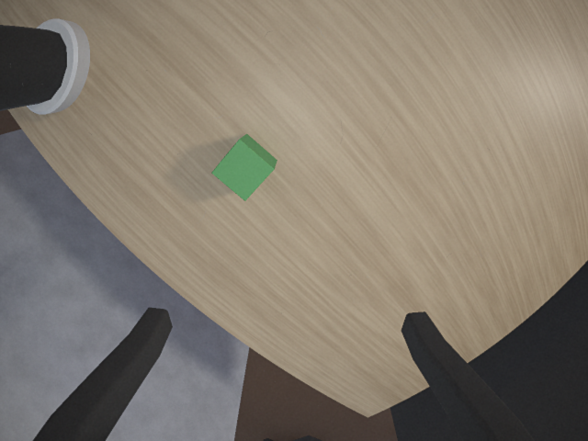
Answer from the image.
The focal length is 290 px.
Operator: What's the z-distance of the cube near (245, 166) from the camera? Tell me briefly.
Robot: Maybe 194 millimetres.
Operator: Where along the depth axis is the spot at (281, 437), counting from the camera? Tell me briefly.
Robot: About 1763 millimetres.
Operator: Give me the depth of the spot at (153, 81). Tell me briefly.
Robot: Around 197 millimetres.
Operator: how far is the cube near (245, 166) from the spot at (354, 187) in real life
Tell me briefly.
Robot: About 90 millimetres apart.
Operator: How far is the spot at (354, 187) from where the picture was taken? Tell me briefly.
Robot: 232 millimetres, roughly.
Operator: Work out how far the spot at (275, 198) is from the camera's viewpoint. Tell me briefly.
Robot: 236 millimetres.
